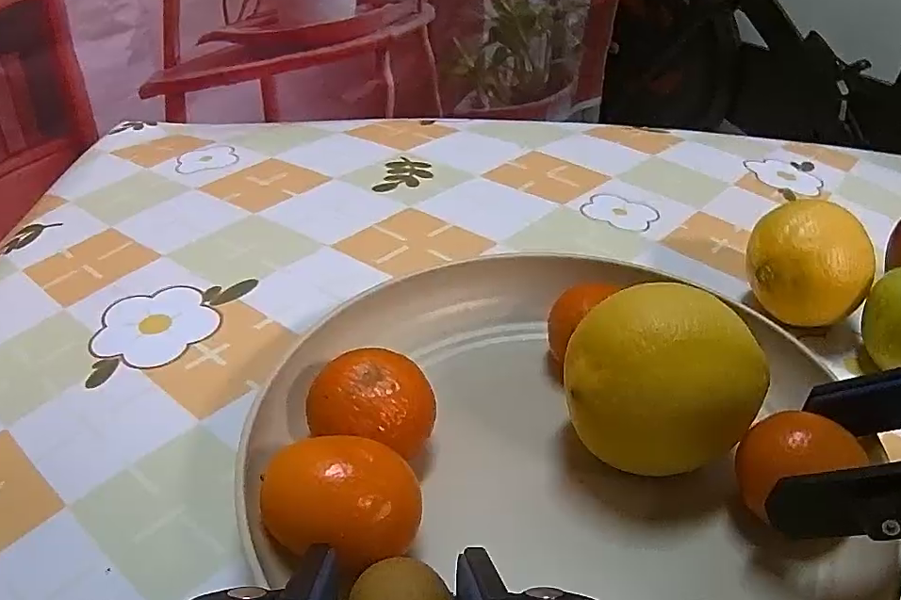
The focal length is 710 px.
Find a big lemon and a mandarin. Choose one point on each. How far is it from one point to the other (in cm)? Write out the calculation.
Big lemon: at (665, 374), depth ≈ 17.2 cm
Mandarin: at (346, 493), depth ≈ 16.5 cm
Difference in the image plane ≈ 8.6 cm
Depth difference = 17.2 − 16.5 = 0.7 cm
Straight-line distance = √(difference in the image plane² + depth difference²) = √(8.6² + 0.7²) = 8.6 cm
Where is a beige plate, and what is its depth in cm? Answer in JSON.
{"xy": [508, 480], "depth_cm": 20.7}
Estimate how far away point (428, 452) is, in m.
0.215
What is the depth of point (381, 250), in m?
0.314
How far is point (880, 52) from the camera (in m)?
1.065
